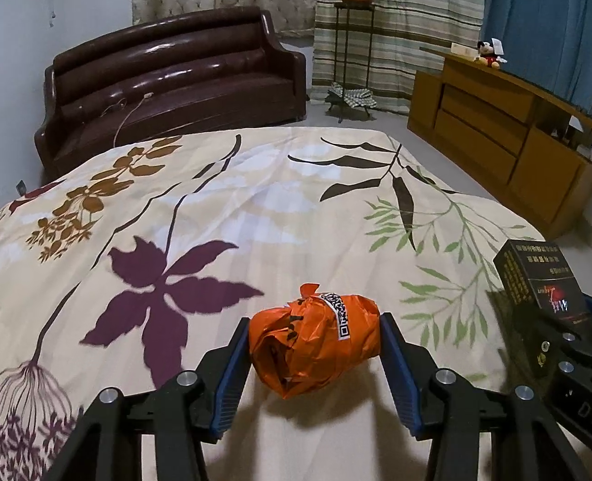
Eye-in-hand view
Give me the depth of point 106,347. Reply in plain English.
13.6 cm from the camera.
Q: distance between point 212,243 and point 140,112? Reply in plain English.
Roughly 171.4 cm in a straight line.
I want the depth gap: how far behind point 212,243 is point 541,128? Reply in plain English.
About 69.1 cm.
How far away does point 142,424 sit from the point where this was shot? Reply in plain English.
Roughly 5.9 cm from the viewpoint.
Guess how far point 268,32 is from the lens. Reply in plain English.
Point 268,32 sits about 183.9 cm away.
